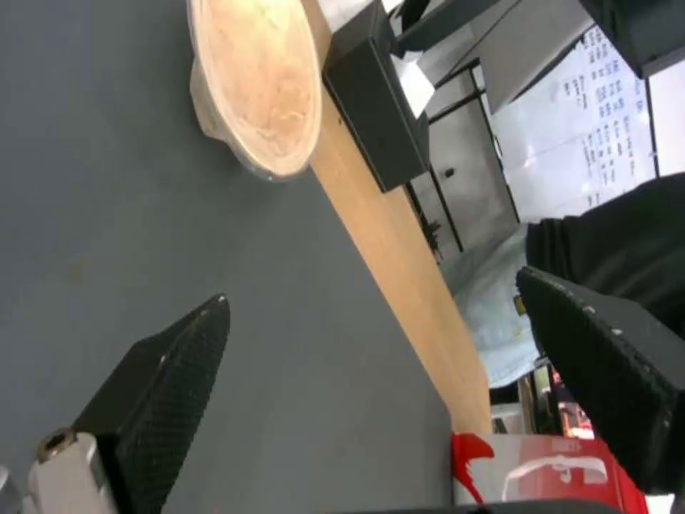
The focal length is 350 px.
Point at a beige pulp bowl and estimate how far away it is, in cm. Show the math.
Location: (257, 86)
Endpoints: (190, 91), (323, 86)
Apparent size = sqrt((323 - 190)^2 + (91 - 86)^2) = 133 px
Actual size: about 13.7 cm
Depth = focal length * actual size / apparent size = 350 * 13.7 / 133 = 36.1 cm
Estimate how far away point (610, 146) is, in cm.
235.6
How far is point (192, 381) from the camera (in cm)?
9.5
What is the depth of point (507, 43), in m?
1.500
